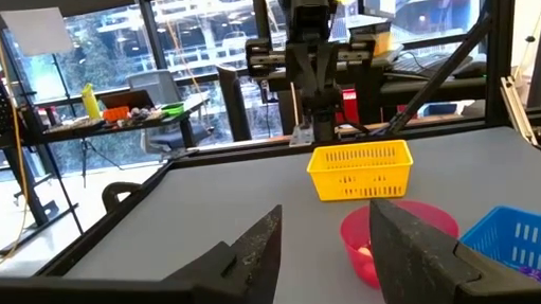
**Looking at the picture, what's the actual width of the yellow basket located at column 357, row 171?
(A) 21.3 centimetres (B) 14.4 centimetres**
B

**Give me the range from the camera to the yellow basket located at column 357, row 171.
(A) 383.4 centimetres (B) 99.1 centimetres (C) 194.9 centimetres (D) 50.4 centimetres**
D

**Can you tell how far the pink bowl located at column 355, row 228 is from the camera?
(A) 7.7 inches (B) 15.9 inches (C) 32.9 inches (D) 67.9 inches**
B

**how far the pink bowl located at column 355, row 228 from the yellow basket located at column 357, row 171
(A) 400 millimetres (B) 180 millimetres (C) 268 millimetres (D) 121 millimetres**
D

